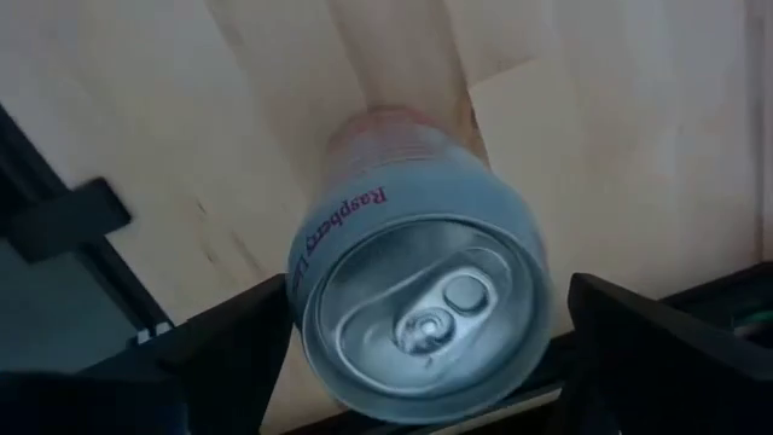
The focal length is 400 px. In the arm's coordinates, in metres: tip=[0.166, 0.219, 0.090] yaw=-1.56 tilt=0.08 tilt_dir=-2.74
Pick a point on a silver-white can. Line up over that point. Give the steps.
Silver-white can: at (416, 290)
Where the gripper would land: (429, 287)
Offset right in the picture ~ -0.005 m
Offset up in the picture ~ 0.013 m
Picture right, in the arm's axes = (cos(yaw), sin(yaw)) = (cos(-1.56), sin(-1.56)) = (0.011, -1.000)
Picture up, in the arm's axes = (-sin(yaw), cos(yaw)) = (1.000, 0.011)
Move = offset right * picture right + offset up * picture up = -0.005 * (0.011, -1.000) + 0.013 * (1.000, 0.011) = (0.013, 0.005) m
Target = tip + move = (0.166, 0.219) + (0.013, 0.005) = (0.179, 0.224) m
Length of the move = sqrt(0.013**2 + 0.005**2) = 0.014 m
Lined up to begin with (within 0.02 m)? 0.014 < 0.02, so yes
